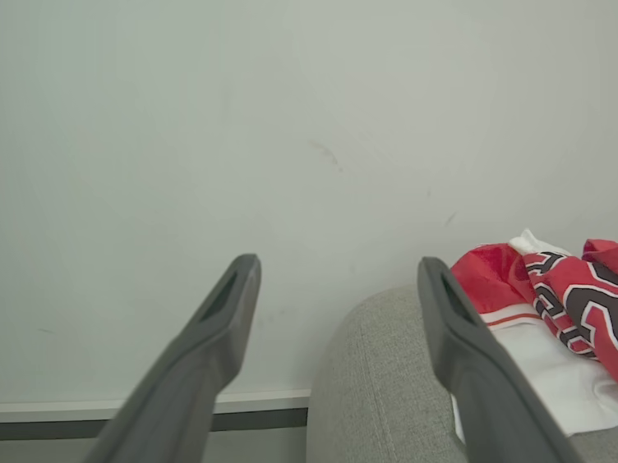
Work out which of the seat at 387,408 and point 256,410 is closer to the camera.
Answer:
the seat at 387,408
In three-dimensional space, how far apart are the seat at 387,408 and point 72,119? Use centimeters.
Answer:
40.6 cm
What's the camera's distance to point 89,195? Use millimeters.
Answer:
457 mm
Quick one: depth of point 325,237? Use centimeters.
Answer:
49.3 cm
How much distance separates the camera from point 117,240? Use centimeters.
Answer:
48.1 cm
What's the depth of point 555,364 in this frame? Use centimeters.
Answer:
23.0 cm
